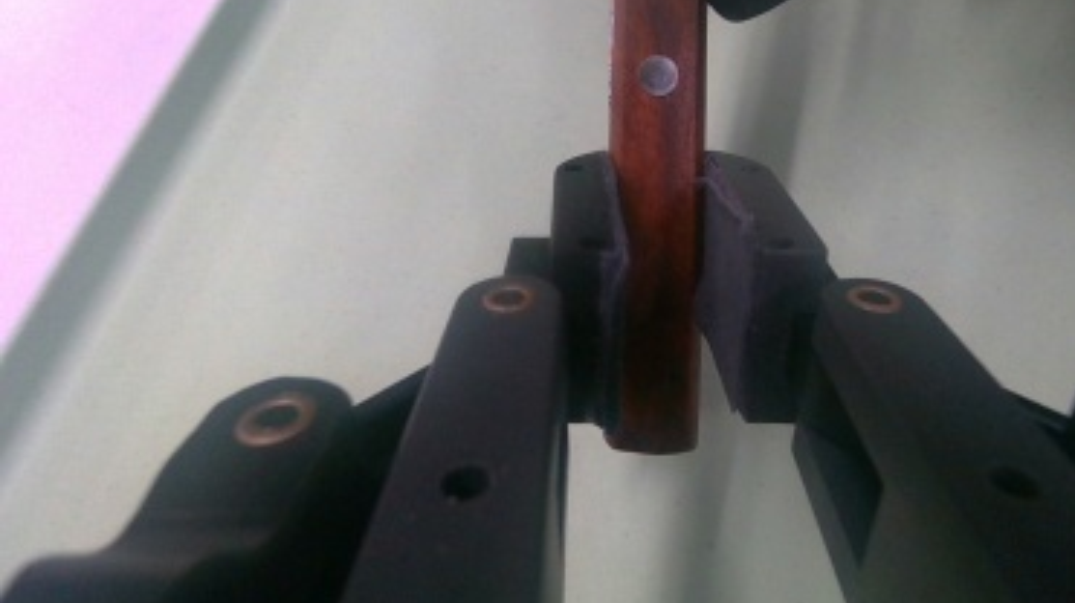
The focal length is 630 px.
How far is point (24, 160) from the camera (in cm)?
19.0
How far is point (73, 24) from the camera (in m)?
0.21
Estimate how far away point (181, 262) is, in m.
0.16
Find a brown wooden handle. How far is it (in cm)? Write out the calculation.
Position in the image: (659, 4)
Edges: (620, 185), (695, 186)
Apparent size = √((695 - 620)² + (186 - 185)²) = 75 px
True size ≈ 1.1 cm
Depth = focal length · true size / apparent size = 630 · 1.1 / 75 = 9.2 cm
